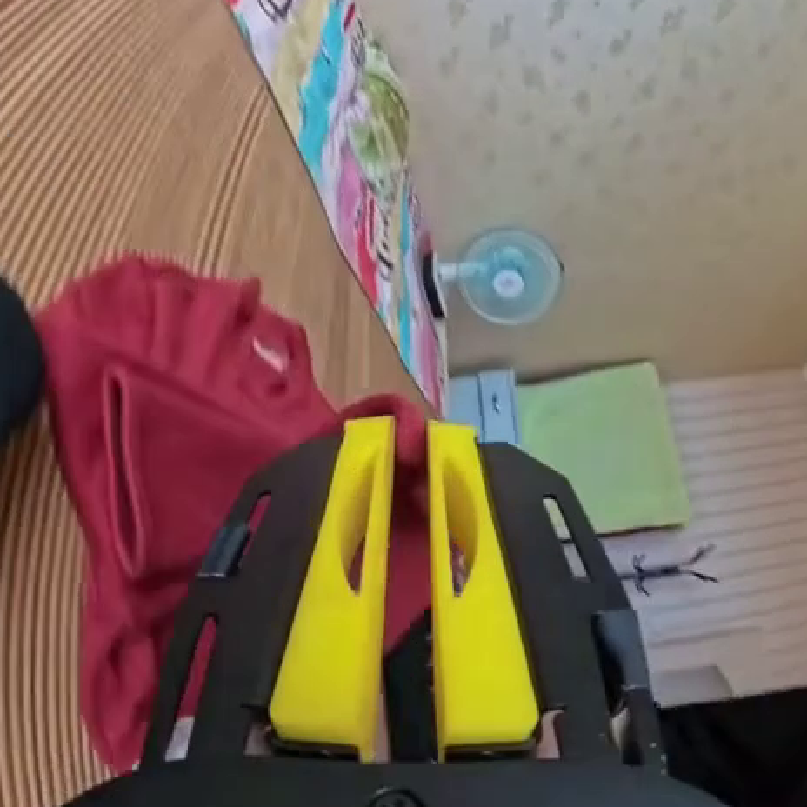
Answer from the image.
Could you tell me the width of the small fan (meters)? 0.37 m
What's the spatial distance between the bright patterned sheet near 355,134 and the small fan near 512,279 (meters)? 0.87 m
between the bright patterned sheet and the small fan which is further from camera The small fan
